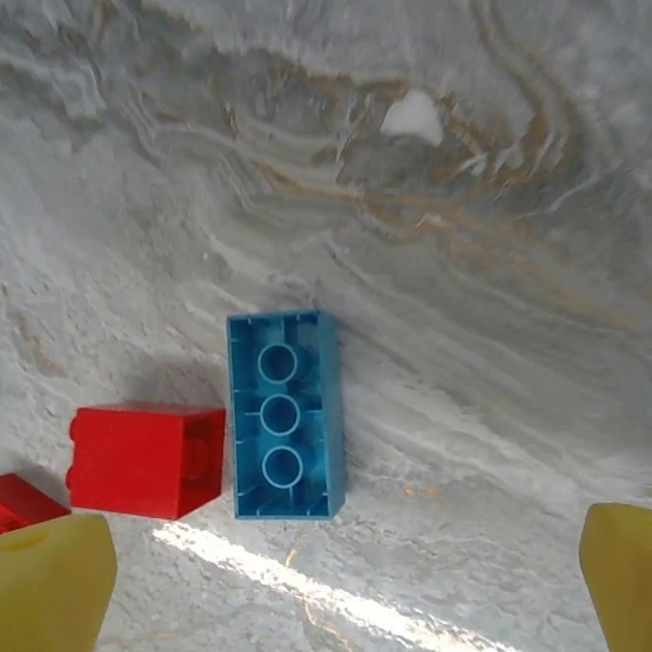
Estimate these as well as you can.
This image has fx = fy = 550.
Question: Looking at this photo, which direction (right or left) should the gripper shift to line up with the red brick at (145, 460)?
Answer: left

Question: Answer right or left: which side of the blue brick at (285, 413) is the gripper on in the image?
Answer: right

